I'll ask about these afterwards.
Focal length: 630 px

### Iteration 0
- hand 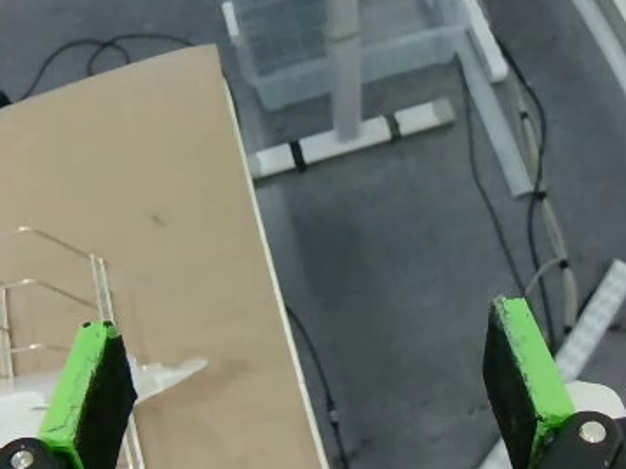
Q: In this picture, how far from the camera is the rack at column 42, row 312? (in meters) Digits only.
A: 0.45
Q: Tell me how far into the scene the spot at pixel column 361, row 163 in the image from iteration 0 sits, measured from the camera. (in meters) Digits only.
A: 1.58

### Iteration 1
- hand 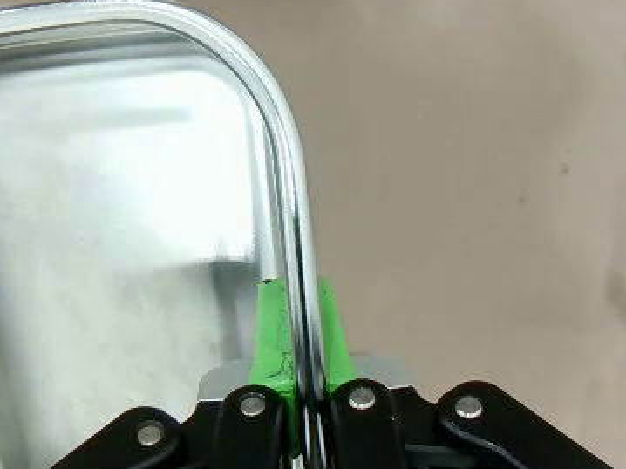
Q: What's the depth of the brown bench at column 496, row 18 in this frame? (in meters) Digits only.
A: 0.27
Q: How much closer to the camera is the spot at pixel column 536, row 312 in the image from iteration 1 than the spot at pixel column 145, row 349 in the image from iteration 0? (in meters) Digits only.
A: 0.13
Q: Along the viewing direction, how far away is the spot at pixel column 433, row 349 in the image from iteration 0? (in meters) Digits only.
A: 1.41
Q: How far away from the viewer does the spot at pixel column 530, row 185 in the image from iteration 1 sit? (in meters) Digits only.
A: 0.29
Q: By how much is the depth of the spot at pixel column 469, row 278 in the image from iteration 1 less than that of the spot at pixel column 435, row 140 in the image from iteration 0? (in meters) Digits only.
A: 1.28
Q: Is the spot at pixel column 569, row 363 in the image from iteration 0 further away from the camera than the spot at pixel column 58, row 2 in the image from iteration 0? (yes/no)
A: No
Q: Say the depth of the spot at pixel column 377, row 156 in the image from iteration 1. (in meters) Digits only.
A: 0.30
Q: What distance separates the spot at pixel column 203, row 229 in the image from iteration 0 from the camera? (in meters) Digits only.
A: 0.48
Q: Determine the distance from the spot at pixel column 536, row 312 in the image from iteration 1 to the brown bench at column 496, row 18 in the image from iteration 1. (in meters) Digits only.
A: 0.15
